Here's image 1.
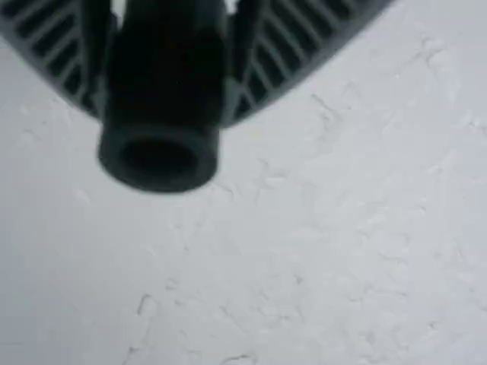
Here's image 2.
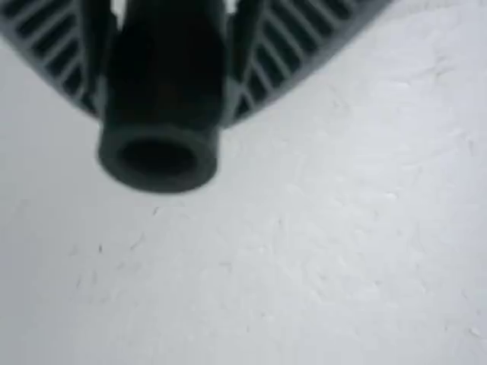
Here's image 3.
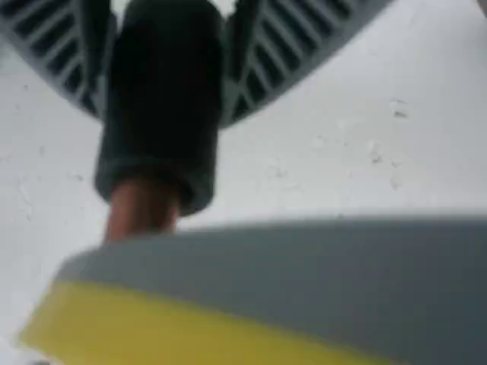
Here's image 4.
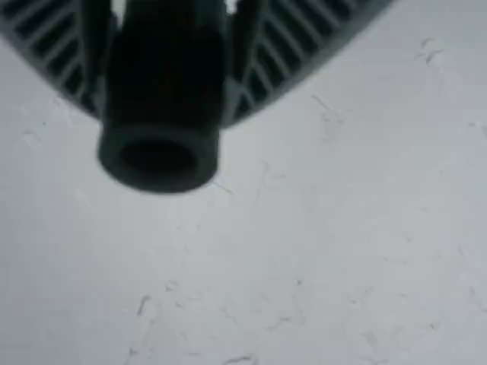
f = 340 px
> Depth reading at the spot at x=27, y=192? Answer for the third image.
27.8 centimetres from the camera.
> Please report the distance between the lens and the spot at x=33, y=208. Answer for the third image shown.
Approximately 27.1 centimetres.
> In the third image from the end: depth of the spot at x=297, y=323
Roughly 24.6 centimetres.
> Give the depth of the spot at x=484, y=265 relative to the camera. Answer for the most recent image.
Roughly 18.2 centimetres.
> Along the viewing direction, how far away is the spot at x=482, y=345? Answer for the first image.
18.2 centimetres, roughly.
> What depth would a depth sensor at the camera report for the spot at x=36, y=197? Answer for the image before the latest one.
Somewhere near 27.6 centimetres.
